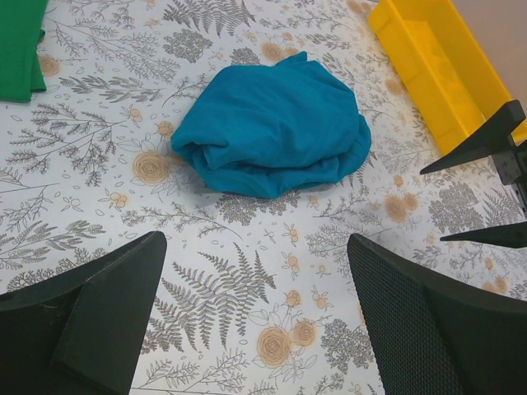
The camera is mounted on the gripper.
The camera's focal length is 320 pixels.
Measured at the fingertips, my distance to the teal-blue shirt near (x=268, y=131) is 0.236 metres.
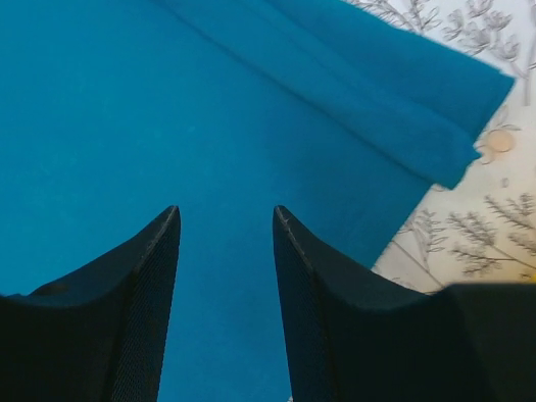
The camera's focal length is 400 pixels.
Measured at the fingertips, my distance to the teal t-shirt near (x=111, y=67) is 0.172 metres.
